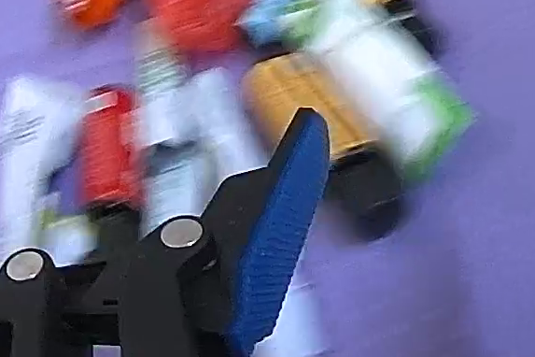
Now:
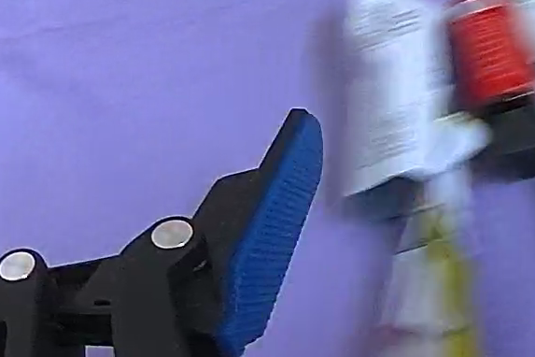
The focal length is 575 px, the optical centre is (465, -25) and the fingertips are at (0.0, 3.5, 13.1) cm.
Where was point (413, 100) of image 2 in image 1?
[14, 211]
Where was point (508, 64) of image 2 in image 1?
[106, 169]
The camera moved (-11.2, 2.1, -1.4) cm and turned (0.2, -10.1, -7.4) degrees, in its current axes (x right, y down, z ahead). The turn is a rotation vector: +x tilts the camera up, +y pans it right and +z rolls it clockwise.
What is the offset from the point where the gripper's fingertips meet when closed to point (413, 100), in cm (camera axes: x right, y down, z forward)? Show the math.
Same point in image 1: (14, 211)
Lens distortion: too large to triangulate
Depth ≈ 16.6 cm
Right of the camera = (x - centre x) · depth / focal length = (413 - 465) · 16.6 / 575 = -1.5 cm
Down from the camera = (y - centre y) · depth / focal length = (100 - (-25)) · 16.6 / 575 = 3.6 cm
Offset = (right, down, depth) - fingertips = (-1.5, 3.6, 16.6) - (0.0, 3.5, 13.1) = (-1.5, 0.1, 3.5) cm
Is that point where the fingertips would close? no
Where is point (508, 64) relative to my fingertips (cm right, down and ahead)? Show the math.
Same point in image 1: (106, 169)
Lens distortion: too large to triangulate
Depth ≈ 18.9 cm
Right of the camera = (x - centre x) · depth / focal length = (508 - 465) · 18.9 / 575 = 1.4 cm
Down from the camera = (y - centre y) · depth / focal length = (64 - (-25)) · 18.9 / 575 = 2.9 cm
Offset = (right, down, depth) - fingertips = (1.4, 2.9, 18.9) - (0.0, 3.5, 13.1) = (1.4, -0.6, 5.8) cm
Is that point where the fingertips would close? no
